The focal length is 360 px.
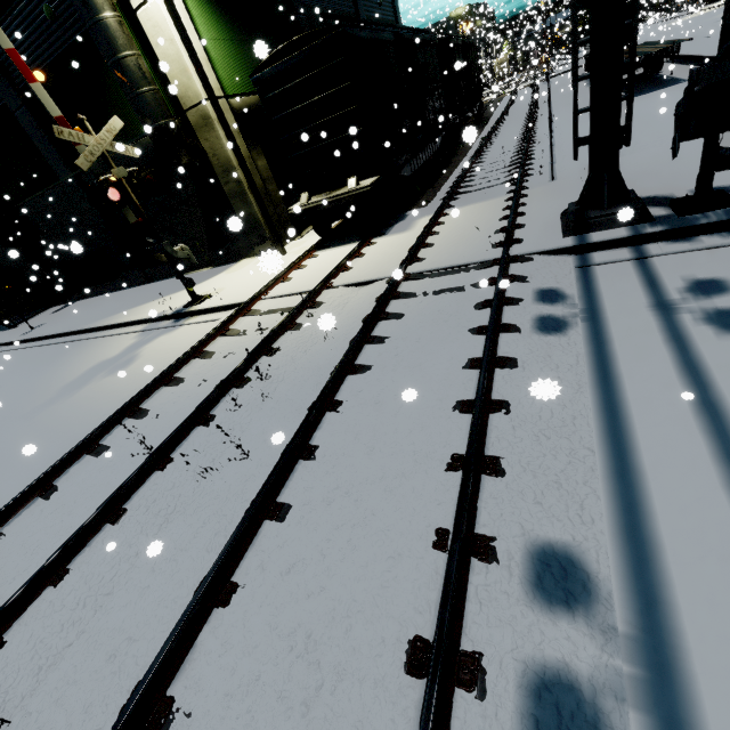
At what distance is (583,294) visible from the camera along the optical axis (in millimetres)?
5547

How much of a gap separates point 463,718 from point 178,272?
11.9 m

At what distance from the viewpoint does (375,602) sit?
2.81 m

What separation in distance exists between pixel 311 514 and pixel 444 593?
1580 millimetres

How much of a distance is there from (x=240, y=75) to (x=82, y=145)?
6714mm

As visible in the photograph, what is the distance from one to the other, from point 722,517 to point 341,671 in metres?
2.96

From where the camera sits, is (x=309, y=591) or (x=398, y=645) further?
(x=309, y=591)

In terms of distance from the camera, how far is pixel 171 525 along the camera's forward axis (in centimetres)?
434

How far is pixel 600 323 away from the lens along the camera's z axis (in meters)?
4.86

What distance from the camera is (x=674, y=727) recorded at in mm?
1980

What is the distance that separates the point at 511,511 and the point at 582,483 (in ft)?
2.28

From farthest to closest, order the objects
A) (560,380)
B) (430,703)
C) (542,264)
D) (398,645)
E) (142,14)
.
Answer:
1. (142,14)
2. (542,264)
3. (560,380)
4. (398,645)
5. (430,703)

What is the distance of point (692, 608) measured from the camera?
2.33m

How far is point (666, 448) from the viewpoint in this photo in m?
3.21

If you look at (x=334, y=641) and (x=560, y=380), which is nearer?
(x=334, y=641)

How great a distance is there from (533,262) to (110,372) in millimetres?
10531

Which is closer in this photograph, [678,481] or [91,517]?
[678,481]

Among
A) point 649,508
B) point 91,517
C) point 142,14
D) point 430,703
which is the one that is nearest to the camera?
point 430,703

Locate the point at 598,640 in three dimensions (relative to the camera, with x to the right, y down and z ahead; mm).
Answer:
(1470, 1736, 2301)

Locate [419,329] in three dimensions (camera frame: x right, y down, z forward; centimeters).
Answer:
(88, -58, 590)

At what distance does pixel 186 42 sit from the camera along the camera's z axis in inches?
389

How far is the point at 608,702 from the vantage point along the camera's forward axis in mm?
2086

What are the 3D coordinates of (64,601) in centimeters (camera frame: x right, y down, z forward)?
(-321, 253, 389)
